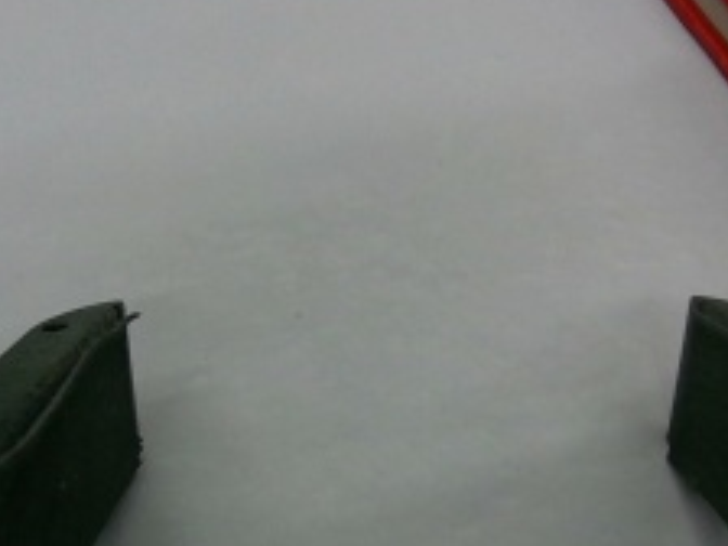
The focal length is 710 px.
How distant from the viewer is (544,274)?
4.58 inches

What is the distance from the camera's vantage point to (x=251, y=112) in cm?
13.3

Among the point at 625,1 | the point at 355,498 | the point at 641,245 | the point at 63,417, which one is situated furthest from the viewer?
the point at 625,1

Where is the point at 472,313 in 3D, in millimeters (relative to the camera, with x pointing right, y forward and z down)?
(17, 113, 7)

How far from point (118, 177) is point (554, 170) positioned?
3.06 inches

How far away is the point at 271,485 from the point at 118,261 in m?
0.046

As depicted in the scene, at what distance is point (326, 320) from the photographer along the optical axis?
0.367 feet

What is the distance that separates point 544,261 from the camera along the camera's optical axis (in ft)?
0.386

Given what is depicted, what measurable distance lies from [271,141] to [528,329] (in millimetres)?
57

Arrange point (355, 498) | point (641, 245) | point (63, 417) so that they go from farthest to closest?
point (641, 245), point (355, 498), point (63, 417)

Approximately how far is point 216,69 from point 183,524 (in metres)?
0.086

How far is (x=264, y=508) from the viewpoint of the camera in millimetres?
97

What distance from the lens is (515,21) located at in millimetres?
146

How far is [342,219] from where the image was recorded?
4.79 inches

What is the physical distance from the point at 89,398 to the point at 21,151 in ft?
0.235

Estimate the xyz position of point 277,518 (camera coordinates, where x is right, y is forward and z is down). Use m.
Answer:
(-0.012, 0.096, 0.034)

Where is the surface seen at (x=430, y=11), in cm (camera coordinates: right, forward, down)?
(1.4, 14.7, -5.4)

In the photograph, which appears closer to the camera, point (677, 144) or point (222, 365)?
point (222, 365)

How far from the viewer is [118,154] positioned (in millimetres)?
128

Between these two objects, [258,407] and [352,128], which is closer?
[258,407]

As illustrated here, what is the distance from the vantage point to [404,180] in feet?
0.413

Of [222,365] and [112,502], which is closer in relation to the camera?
[112,502]
